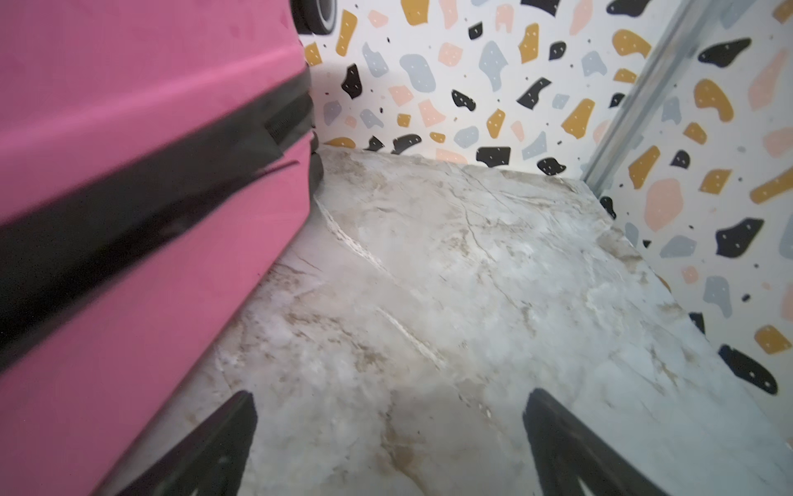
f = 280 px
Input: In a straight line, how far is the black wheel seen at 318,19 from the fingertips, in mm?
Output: approximately 286 millimetres
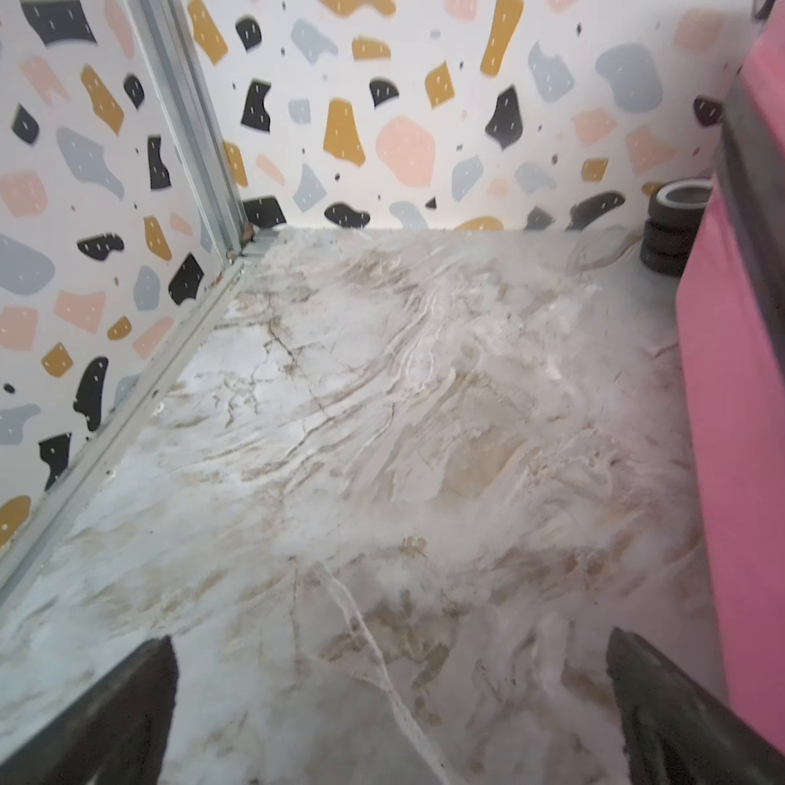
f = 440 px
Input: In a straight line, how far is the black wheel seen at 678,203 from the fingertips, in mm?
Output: approximately 354 millimetres
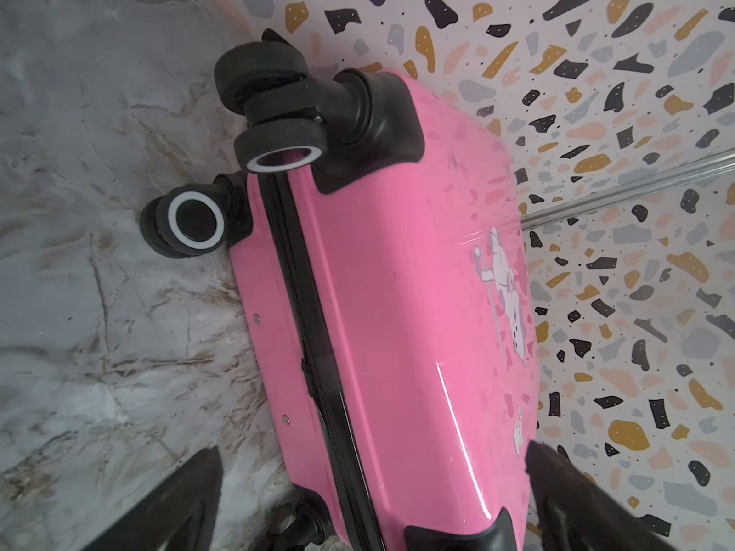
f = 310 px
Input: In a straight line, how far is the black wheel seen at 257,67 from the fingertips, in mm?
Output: approximately 181 millimetres
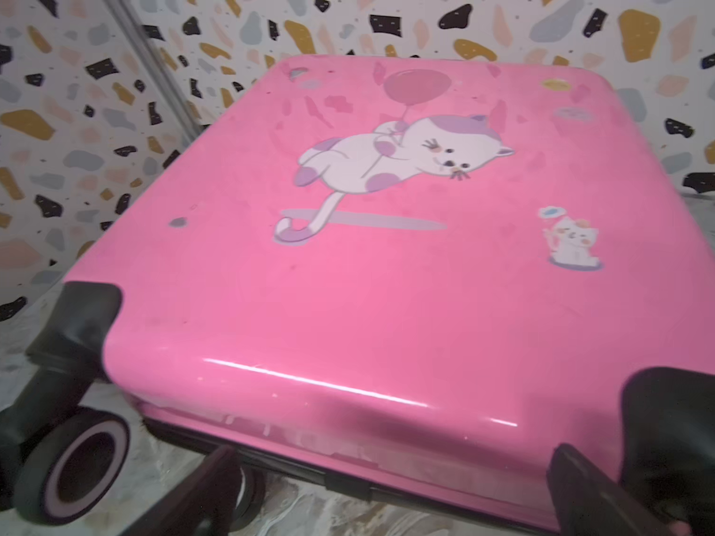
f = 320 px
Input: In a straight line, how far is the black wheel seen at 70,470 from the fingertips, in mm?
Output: approximately 194 millimetres
